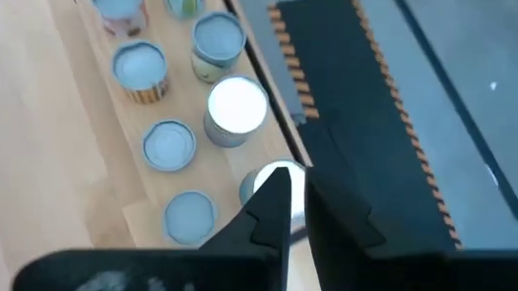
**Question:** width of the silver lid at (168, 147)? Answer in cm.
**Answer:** Approximately 6.2 centimetres.

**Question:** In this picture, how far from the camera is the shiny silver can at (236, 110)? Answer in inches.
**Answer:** Estimated at 13.7 inches.

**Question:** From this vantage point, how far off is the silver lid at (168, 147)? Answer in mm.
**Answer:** The depth is 390 millimetres.

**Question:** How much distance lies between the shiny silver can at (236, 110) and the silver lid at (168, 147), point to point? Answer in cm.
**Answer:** approx 10.6 centimetres

